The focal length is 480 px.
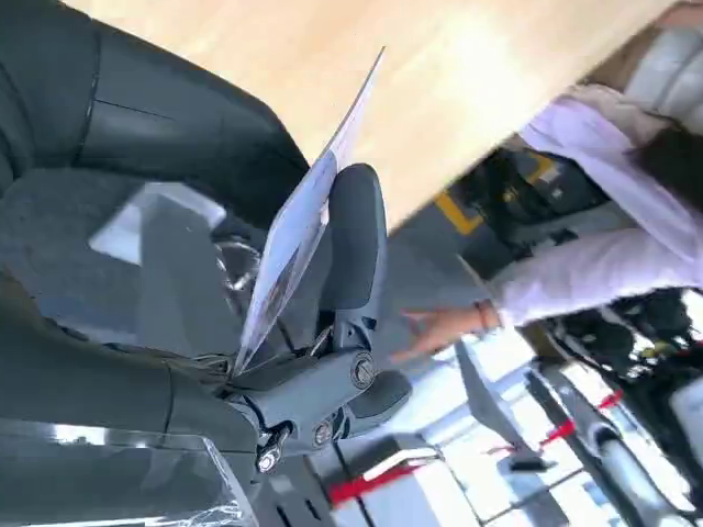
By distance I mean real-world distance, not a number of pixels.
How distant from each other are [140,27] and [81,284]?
1.353 meters

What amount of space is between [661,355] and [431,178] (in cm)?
146.7

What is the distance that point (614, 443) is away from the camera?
154.5 centimetres

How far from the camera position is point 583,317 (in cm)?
172.9

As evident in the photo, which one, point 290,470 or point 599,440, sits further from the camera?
point 599,440

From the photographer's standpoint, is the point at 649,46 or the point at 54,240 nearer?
the point at 649,46

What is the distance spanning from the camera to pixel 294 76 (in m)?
0.381

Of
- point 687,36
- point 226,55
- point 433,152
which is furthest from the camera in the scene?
point 687,36

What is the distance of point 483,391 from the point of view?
335.2 cm

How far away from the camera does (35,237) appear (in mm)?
1222

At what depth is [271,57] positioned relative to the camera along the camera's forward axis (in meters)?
0.359

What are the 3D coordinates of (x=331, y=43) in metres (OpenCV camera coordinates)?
(-0.017, -0.175, 0.376)

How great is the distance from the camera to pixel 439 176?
1.899ft

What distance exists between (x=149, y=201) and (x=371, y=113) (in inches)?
39.68

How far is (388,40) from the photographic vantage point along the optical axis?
1.314 ft

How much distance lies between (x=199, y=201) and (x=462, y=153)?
3.274 feet

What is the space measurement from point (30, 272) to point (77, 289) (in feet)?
0.525

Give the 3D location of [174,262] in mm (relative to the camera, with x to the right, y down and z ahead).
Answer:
(-453, -2, 1178)

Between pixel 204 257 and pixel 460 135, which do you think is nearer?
pixel 460 135

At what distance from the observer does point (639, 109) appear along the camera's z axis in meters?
0.811

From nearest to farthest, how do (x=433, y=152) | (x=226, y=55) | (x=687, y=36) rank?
1. (x=226, y=55)
2. (x=433, y=152)
3. (x=687, y=36)

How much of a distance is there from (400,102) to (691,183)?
0.589 m

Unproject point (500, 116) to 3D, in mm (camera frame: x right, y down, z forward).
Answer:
(167, -166, 551)
